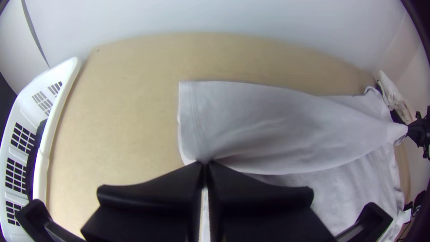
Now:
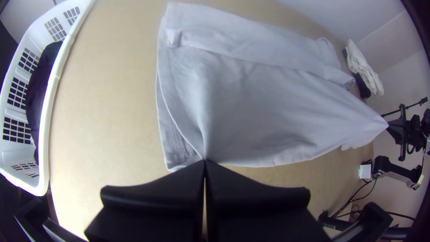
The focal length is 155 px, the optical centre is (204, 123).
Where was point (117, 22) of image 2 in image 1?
[104, 137]
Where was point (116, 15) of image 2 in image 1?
[101, 117]
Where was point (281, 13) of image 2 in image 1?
[325, 67]
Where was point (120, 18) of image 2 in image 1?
[108, 127]
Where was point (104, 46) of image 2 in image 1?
[92, 190]
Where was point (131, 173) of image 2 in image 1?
out of view
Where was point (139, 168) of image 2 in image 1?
out of view
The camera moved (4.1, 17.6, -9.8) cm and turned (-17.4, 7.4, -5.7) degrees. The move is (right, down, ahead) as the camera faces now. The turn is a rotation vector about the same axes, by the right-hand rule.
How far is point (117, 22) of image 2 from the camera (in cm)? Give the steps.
In image 1: (104, 137)
Lens distortion: too large to triangulate
Estimated depth ≈ 24.5 cm
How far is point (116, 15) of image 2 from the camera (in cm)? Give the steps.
In image 1: (101, 117)
Lens distortion: too large to triangulate
Estimated depth ≈ 24.8 cm
